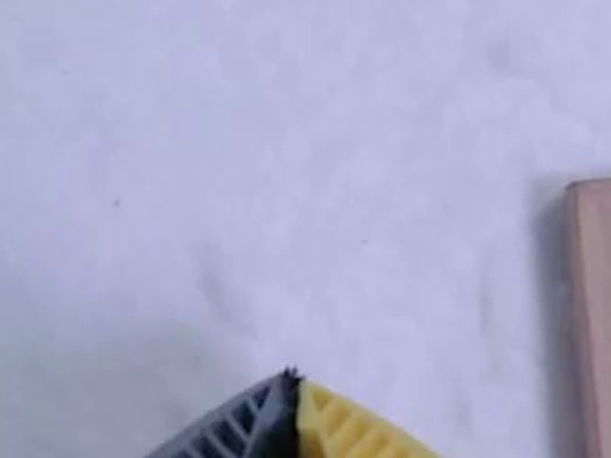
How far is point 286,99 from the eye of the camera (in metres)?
0.15

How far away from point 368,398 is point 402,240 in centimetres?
2.9

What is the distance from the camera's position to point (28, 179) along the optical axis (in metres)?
0.16

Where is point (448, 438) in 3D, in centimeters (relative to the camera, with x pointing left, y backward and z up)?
(-2.6, -14.5, -3.8)

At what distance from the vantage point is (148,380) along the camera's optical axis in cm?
15.1

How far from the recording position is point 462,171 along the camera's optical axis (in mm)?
150

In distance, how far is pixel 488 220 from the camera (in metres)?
0.15

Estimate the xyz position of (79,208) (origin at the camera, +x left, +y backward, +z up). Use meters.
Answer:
(0.042, -0.156, 0.004)

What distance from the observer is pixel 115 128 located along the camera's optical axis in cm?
15.7

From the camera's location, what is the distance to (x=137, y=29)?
158mm

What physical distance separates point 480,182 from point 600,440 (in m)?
0.05

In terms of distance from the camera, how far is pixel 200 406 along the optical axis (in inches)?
5.91

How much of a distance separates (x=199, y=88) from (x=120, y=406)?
0.06 metres

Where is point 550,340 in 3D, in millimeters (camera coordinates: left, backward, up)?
(-44, -146, -20)

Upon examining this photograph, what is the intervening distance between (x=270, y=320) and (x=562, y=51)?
0.07m

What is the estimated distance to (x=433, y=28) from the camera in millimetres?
154
